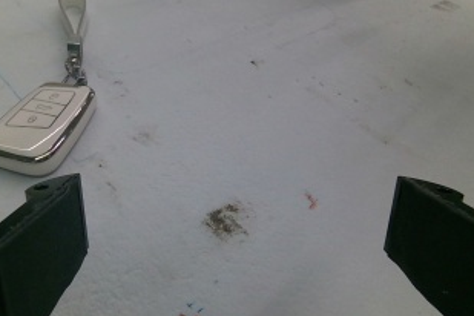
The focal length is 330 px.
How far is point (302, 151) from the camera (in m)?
0.222
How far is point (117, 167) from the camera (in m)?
0.189
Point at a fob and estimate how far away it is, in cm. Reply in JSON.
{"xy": [29, 140], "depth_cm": 17.1}
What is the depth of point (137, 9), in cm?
30.4
